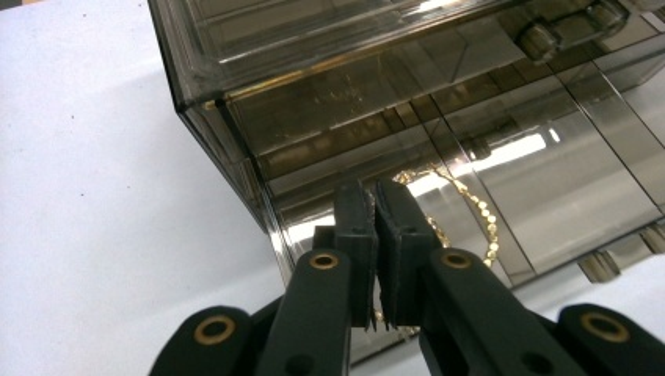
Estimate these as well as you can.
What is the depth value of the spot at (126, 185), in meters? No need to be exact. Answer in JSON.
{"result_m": 0.19}
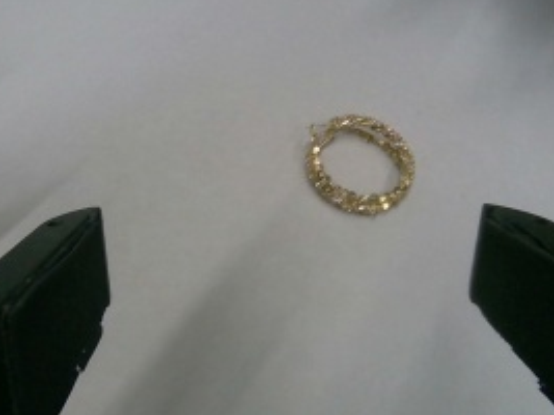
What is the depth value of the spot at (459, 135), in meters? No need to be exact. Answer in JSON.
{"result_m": 0.21}
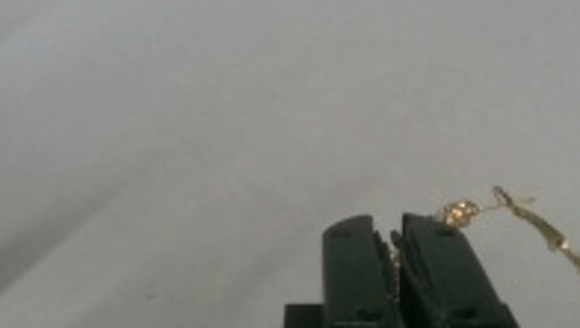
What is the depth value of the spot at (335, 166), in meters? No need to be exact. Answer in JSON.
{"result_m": 0.17}
